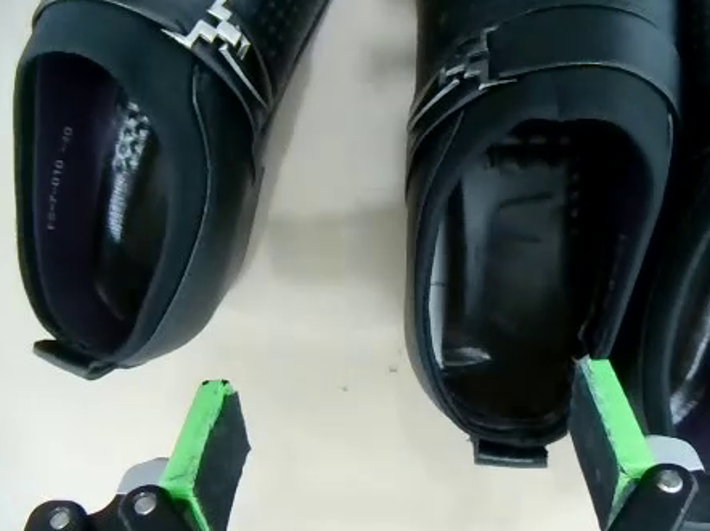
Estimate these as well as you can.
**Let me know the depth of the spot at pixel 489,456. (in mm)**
165 millimetres.

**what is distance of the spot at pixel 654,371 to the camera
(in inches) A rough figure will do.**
Its depth is about 6 inches.

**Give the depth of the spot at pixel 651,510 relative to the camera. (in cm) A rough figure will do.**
Maybe 8 centimetres.

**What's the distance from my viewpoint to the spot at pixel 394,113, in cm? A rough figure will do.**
Around 23 centimetres.

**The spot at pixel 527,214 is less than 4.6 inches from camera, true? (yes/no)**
No.

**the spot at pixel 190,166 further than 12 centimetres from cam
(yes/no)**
Yes.

